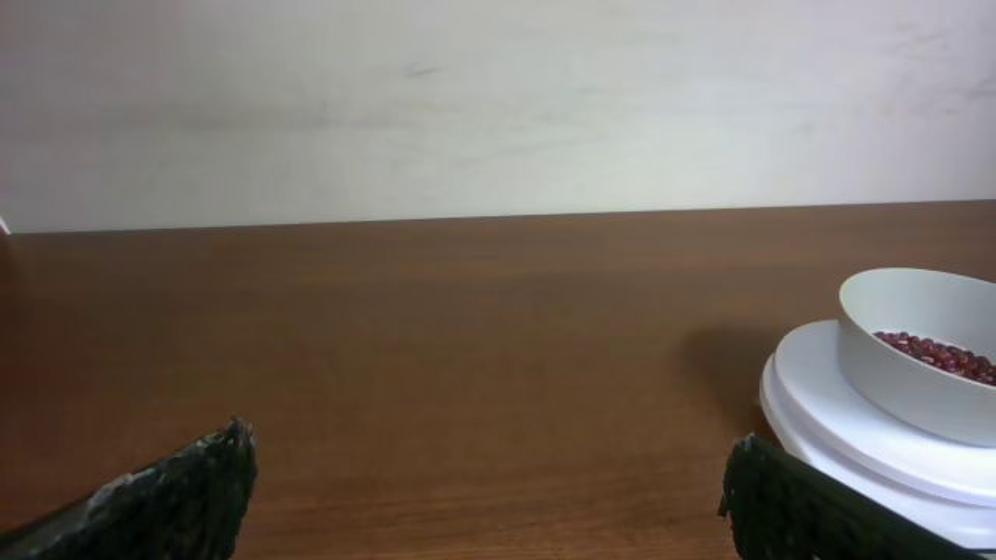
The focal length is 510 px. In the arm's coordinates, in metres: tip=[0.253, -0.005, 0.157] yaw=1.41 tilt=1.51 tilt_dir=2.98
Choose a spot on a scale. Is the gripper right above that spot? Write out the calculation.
Scale: at (925, 473)
Going straight down, the gripper lands: below the image
Gap right in the image ≈ 0.209 m
Gap up in the image ≈ 0.102 m
Image right, in the arm's axes = (cos(yaw), sin(yaw)) = (cos(1.41), sin(1.41)) = (0.160, 0.987)
Image up, in the arm's axes = (-sin(yaw), cos(yaw)) = (-0.987, 0.160)
Move = gap right · image right + gap up · image up = 0.209 · (0.160, 0.987) + 0.102 · (-0.987, 0.160) = (-0.067, 0.223) m
New position = tip + move = (0.253, -0.005) + (-0.067, 0.223) = (0.186, 0.218) m
Distance to move = √((-0.067)² + 0.223²) = 0.233 m
Lined up (within 0.02 m)? 0.233 ≥ 0.02, so no
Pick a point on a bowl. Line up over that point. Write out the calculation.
Bowl: at (931, 304)
Going straight down, the gripper lands: below the image
Gap right in the image ≈ 0.276 m
Gap up in the image ≈ 0.205 m
Image right, in the arm's axes = (cos(yaw), sin(yaw)) = (cos(1.41), sin(1.41)) = (0.160, 0.987)
Image up, in the arm's axes = (-sin(yaw), cos(yaw)) = (-0.987, 0.160)
Move = gap right · image right + gap up · image up = 0.276 · (0.160, 0.987) + 0.205 · (-0.987, 0.160) = (-0.158, 0.305) m
New position = tip + move = (0.253, -0.005) + (-0.158, 0.305) = (0.095, 0.300) m
Distance to move = √((-0.158)² + 0.305²) = 0.343 m
Lined up already (within 0.02 m)? 0.343 ≥ 0.02, so no
